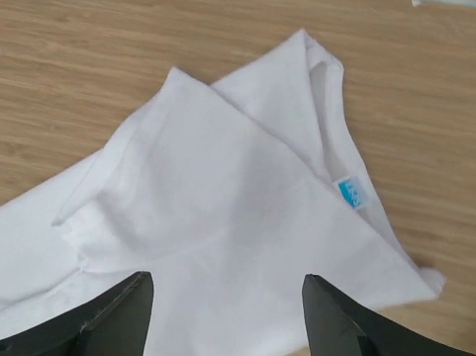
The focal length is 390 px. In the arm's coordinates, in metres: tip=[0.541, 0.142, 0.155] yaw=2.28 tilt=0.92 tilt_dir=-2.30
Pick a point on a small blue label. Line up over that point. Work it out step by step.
Small blue label: at (350, 193)
Where the gripper would land: (258, 266)
Offset right in the picture ≈ 0.065 m
Offset up in the picture ≈ 0.052 m
Picture right, in the arm's axes = (cos(yaw), sin(yaw)) = (cos(2.28), sin(2.28)) = (-0.651, 0.759)
Picture up, in the arm's axes = (-sin(yaw), cos(yaw)) = (-0.759, -0.651)
Move = offset right · picture right + offset up · picture up = 0.065 · (-0.651, 0.759) + 0.052 · (-0.759, -0.651) = (-0.082, 0.015) m
Goal = tip + move = (0.541, 0.142) + (-0.082, 0.015) = (0.459, 0.157) m
Length of the move = √((-0.082)² + 0.015²) = 0.083 m
Already lined up (within 0.02 m)? 0.083 ≥ 0.02, so no
